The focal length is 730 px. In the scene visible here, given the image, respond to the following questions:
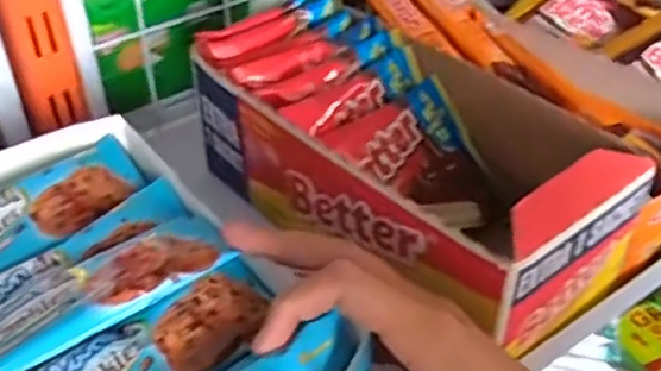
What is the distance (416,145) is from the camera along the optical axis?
39.2cm

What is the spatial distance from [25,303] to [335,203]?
5.82 inches

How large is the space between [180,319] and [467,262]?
11.7 centimetres

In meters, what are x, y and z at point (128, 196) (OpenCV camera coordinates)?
(-0.096, 0.005, 0.345)

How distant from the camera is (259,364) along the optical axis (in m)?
0.26

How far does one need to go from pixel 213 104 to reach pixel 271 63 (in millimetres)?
41

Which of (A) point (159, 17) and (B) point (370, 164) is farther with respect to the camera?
(A) point (159, 17)

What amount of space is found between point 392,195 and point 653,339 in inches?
22.58

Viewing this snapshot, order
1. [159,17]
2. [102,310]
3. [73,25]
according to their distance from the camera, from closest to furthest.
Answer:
[102,310] → [73,25] → [159,17]

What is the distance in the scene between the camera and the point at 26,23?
399 mm

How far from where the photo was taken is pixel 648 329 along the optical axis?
78.9 cm

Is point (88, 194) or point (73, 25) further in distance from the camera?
point (73, 25)

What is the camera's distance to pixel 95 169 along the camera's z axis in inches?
14.03

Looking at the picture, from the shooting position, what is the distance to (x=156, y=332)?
276 mm

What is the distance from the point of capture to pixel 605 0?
503 mm

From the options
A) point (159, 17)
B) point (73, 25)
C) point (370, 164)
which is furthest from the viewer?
point (159, 17)

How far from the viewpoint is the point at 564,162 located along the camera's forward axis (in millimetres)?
367

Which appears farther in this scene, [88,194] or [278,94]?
[278,94]

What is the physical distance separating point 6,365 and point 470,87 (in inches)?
10.50

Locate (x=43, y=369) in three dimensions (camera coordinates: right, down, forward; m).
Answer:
(-0.106, 0.068, 0.262)

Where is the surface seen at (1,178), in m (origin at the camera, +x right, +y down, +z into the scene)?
(-0.160, -0.003, 0.349)

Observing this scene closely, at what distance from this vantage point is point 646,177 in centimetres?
31.8

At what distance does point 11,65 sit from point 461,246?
28.5 cm
